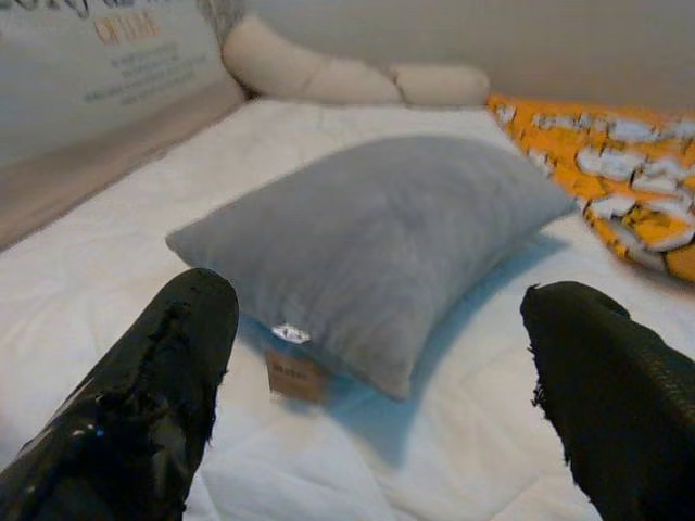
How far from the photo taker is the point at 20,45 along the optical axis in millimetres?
595

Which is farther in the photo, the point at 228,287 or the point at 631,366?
the point at 228,287

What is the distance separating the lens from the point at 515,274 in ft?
1.711

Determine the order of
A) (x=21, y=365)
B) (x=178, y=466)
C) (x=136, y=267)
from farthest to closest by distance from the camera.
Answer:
1. (x=136, y=267)
2. (x=21, y=365)
3. (x=178, y=466)

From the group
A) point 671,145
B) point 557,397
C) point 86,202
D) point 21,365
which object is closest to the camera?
point 557,397

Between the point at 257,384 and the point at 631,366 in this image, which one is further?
the point at 257,384

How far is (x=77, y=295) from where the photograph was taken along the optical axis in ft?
1.529

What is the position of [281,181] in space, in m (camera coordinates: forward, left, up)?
(0.410, 0.061, 0.069)

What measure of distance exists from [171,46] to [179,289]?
3.225 feet

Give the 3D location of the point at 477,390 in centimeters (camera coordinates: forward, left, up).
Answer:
(37.6, -11.1, -11.4)

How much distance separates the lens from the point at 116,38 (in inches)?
29.80

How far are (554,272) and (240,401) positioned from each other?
38.6cm

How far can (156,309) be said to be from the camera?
7.8cm

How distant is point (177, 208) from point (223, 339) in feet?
1.986

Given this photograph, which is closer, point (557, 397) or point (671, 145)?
point (557, 397)

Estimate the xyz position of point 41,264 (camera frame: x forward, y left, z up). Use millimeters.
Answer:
(511, 355, -9)

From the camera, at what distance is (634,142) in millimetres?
946

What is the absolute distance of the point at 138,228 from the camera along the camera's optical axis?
1.941ft

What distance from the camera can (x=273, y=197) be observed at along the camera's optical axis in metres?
0.386

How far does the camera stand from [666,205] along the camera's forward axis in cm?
65.0

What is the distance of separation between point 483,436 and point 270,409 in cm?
16.8

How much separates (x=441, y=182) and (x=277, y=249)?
0.510 ft

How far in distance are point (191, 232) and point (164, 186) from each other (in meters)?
0.358
